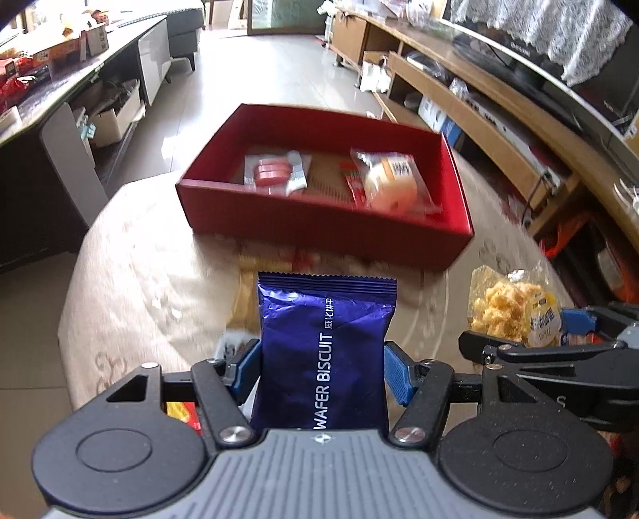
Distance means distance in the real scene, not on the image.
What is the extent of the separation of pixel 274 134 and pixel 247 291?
0.23m

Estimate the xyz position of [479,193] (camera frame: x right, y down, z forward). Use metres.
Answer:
(0.228, -0.120, 0.382)

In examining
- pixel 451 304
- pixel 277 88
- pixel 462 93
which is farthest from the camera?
pixel 277 88

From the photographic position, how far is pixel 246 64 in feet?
4.29

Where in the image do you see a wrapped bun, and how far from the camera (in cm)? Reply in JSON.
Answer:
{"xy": [393, 182], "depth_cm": 29.1}

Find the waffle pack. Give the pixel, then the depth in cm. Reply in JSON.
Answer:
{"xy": [515, 308], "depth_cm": 15.5}

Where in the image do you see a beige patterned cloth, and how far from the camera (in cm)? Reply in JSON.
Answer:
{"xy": [132, 256], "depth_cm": 27.0}

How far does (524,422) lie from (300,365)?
10.0 centimetres

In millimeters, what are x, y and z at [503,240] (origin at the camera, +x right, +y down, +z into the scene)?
(238, -47, 340)

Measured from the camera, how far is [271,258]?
0.29 m

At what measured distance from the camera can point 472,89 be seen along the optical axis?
53.1cm

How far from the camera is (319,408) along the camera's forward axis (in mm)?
127

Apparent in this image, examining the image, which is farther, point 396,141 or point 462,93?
point 462,93

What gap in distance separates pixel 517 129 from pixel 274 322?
0.63m

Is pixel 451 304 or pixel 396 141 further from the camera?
pixel 396 141

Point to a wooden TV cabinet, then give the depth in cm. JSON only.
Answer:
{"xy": [485, 129], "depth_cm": 49.3}

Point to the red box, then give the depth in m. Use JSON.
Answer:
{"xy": [328, 236], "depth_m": 0.275}

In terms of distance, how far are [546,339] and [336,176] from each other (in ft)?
0.97

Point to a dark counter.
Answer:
[48,88]

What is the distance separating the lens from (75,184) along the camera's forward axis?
1.159ft

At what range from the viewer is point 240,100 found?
40.31 inches

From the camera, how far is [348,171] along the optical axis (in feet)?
1.17

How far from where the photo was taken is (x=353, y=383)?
0.433 ft
